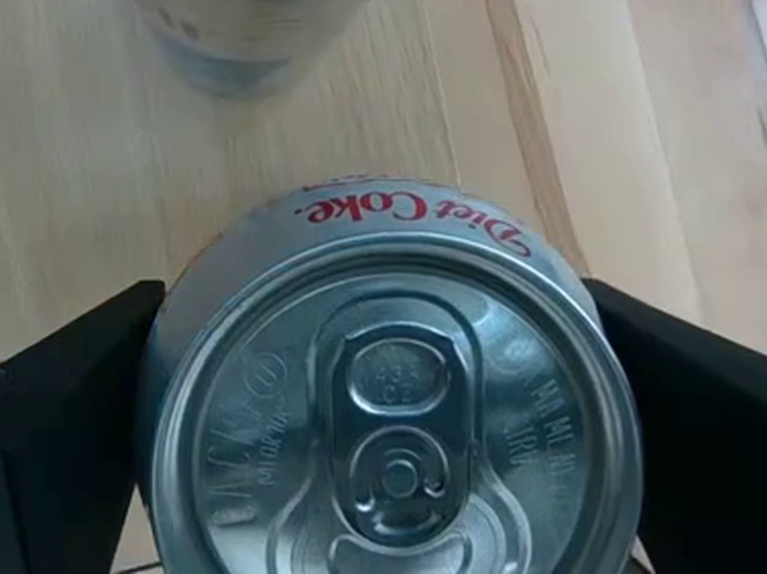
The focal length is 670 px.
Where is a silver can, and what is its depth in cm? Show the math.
Pixel: (391, 422)
Opposite edges: (143, 376), (623, 376)
Apparent size = 623 - 143 = 480 px
Actual size ≈ 5.7 cm
Distance = focal length × actual size / apparent size = 670 × 5.7 / 480 = 8.0 cm
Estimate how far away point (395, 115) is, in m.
0.196
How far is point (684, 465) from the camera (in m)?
0.076
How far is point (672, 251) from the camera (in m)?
0.259
